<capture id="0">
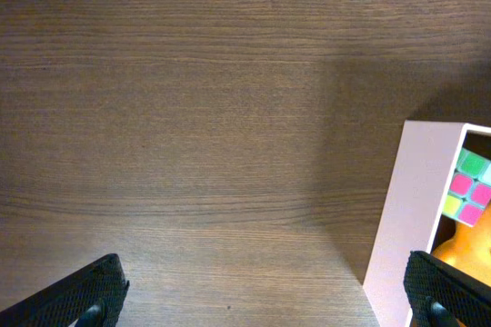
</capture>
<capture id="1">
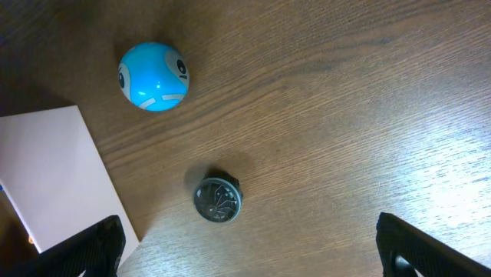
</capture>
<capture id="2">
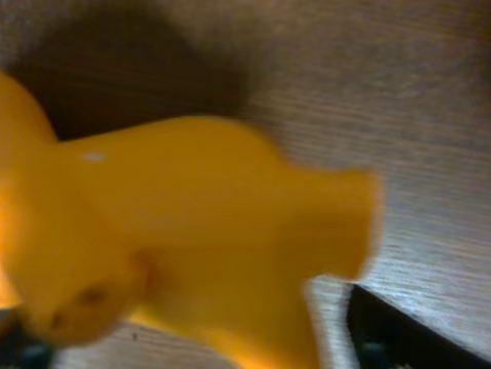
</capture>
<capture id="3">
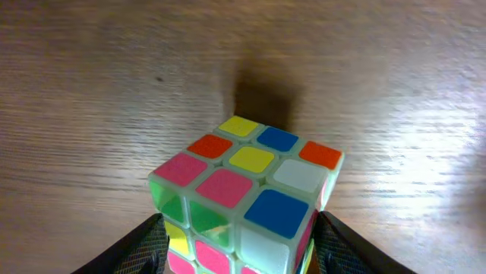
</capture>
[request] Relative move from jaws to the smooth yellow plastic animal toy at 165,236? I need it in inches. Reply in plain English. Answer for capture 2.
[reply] The displacement from the fingertips to the smooth yellow plastic animal toy at 165,236 in the end-effector frame is 0.3 in left, 1.1 in up and 0.3 in back.
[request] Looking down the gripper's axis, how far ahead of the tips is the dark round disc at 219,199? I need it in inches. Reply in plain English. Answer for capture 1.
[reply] Only counting the approach direction, the dark round disc at 219,199 is forward of the fingertip plane by 5.3 in.
